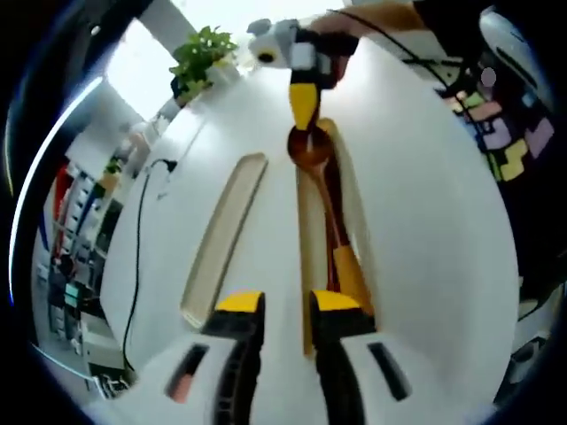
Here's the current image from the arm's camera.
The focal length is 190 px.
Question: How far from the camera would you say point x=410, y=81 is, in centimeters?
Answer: Approximately 20.6 cm.

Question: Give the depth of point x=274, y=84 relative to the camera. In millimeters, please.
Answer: About 408 mm from the camera.

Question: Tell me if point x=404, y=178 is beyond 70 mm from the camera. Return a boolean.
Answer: True

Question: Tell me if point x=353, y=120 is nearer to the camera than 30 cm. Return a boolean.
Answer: True

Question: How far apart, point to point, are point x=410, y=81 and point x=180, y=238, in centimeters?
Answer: Approximately 47.2 cm.

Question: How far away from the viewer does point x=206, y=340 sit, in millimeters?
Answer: Maybe 58 mm.

